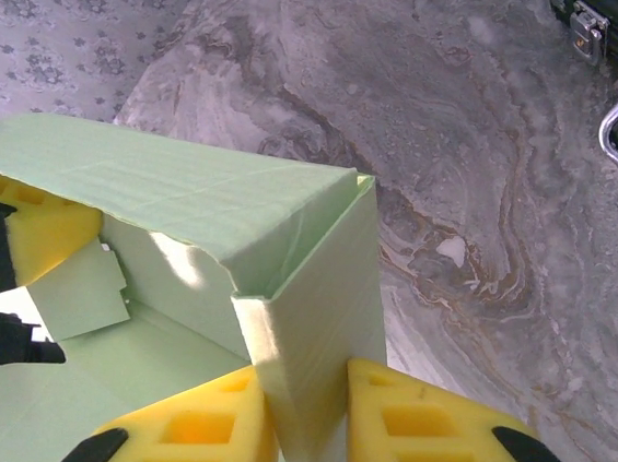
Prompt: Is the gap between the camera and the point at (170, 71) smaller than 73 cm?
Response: Yes

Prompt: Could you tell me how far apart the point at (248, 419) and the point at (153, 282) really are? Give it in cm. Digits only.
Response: 13.8

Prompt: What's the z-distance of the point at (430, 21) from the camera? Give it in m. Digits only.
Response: 0.362

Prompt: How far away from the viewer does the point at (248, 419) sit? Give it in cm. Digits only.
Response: 6.8

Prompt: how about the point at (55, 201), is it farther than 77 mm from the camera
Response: Yes

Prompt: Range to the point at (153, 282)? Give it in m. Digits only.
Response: 0.192

